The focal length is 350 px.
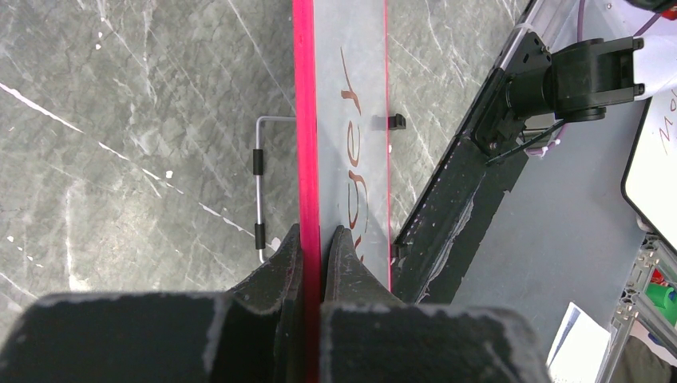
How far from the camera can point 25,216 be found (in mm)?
279

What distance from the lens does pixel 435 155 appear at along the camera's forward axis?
0.45 meters

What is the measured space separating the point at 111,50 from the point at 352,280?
0.32 metres

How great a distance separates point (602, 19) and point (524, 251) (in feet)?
1.39

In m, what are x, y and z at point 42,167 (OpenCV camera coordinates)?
(-0.244, -0.022, 0.282)

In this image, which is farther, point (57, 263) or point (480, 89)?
point (480, 89)

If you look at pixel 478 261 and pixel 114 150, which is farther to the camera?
pixel 478 261

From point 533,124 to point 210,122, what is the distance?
1.487 ft

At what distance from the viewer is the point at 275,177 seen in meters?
0.36

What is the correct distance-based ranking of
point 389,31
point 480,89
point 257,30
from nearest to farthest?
point 257,30, point 389,31, point 480,89

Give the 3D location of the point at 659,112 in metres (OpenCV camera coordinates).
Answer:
(0.614, -0.156, 0.651)

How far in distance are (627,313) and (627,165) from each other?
0.29m

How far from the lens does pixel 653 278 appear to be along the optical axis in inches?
28.22

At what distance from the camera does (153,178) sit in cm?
31.6

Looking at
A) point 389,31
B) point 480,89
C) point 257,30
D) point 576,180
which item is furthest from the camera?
point 576,180

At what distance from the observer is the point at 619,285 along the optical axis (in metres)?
0.66

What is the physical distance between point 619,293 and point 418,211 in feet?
1.70

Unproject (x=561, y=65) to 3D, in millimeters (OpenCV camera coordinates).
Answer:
(255, -147, 389)

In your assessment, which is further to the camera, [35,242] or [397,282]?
[397,282]

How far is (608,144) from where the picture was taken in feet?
2.03

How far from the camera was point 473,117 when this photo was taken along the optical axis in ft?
1.55

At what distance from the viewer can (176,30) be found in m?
0.32

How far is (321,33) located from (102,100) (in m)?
0.27
